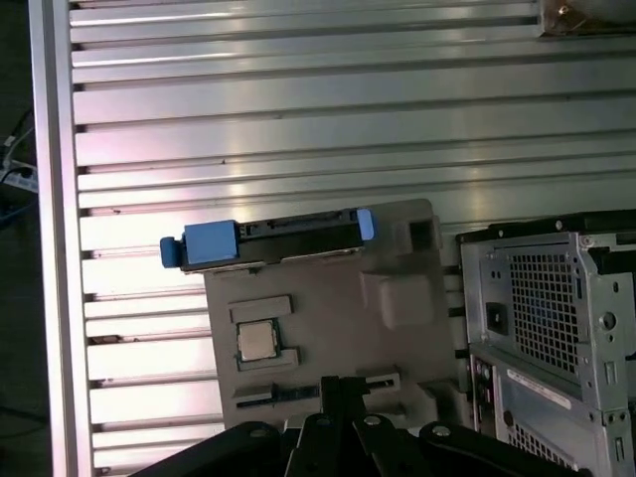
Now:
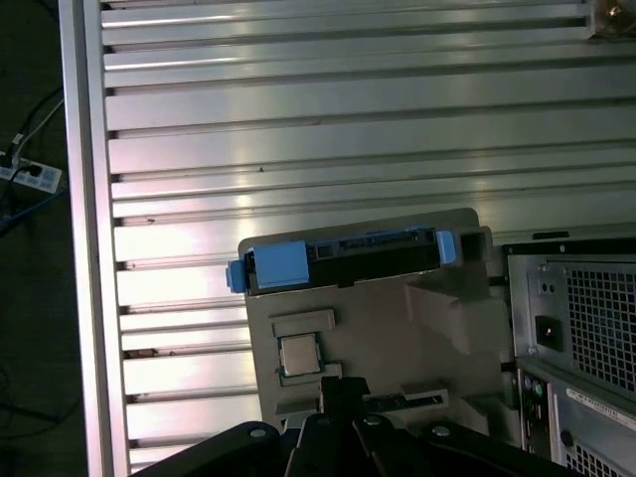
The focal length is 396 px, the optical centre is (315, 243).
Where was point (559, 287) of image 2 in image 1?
[505, 273]
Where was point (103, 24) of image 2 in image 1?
[72, 23]
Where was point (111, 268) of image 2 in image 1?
[77, 257]
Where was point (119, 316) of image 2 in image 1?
[84, 303]
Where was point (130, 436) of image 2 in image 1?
[93, 420]
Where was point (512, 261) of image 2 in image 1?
[465, 250]
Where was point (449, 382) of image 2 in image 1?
[401, 366]
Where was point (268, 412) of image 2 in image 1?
[226, 396]
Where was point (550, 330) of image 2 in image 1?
[498, 315]
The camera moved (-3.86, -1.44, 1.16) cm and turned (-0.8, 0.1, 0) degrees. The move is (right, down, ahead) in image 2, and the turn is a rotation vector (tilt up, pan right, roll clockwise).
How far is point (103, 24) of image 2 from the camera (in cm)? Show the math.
Same point in image 1: (72, 23)
Lens distortion: small
With the camera's turn undone = (72, 23) rotated by (0.8, -0.1, 0) degrees = (69, 15)
Shift in x = 69 - 103 = -34 px
Pixels from centre = 69 - 315 = -246 px
Depth = (focal length * move right - pixels from centre * move ahead) / shift = (396 * (-3.86) - (-246) * 1.16) / (-34) = (-1528.56 - (-285.36)) / (-34) = -1243.2 / (-34) = 36.6 cm
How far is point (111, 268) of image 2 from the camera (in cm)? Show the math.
Same point in image 1: (77, 257)
Lens distortion: small
With the camera's turn undone = (77, 257) rotated by (0.8, -0.1, 0) degrees = (76, 251)
Shift in x = 76 - 111 = -35 px
Pixels from centre = 76 - 315 = -239 px
Depth = (focal length * move right - pixels from centre * move ahead) / shift = (396 * (-3.86) - (-239) * 1.16) / (-35) = (-1528.56 - (-277.24)) / (-35) = -1251.32 / (-35) = 35.8 cm
